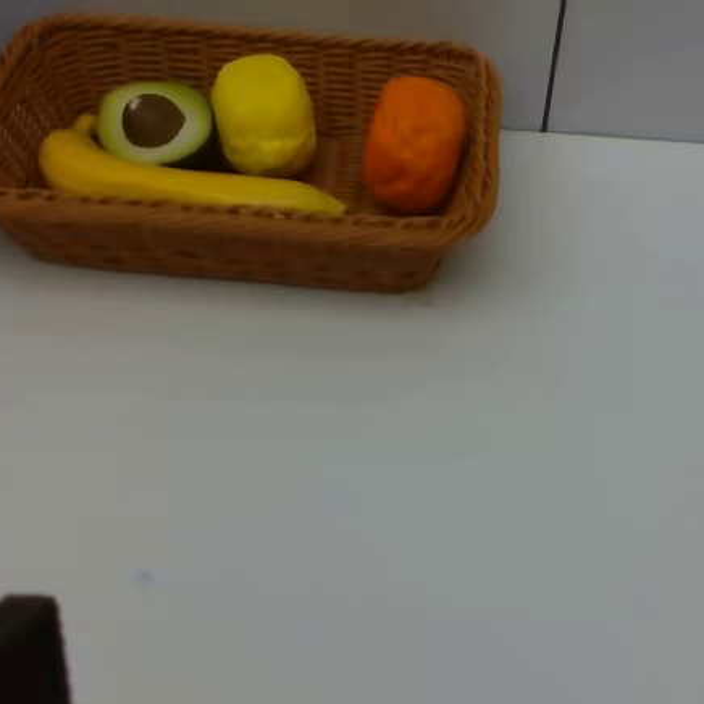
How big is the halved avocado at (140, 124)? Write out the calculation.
Physical size ≈ 6.9 cm
Endpoints: (97, 124), (213, 124)
Size in pixels = 213 - 97 = 116 px
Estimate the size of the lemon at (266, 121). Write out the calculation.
Physical size ≈ 7.1 cm
Endpoints: (251, 57), (279, 175)
Size in pixels = √((279 - 251)² + (175 - 57)²) = 121 px
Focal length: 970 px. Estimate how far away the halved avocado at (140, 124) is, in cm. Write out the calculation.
Depth = focal length · physical size / size in pixels = 970 · 6.9 / 116 = 57.7 cm
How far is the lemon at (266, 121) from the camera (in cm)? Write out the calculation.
Depth = focal length · physical size / size in pixels = 970 · 7.1 / 121 = 56.9 cm
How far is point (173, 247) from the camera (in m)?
0.53
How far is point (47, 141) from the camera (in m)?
0.56
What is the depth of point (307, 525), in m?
0.45
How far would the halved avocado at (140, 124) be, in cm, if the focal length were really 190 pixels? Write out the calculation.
Depth = focal length · physical size / size in pixels = 190 · 6.9 / 116 = 11.3 cm
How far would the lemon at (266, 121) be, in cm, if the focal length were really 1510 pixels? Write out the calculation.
Depth = focal length · physical size / size in pixels = 1510 · 7.1 / 121 = 88.6 cm
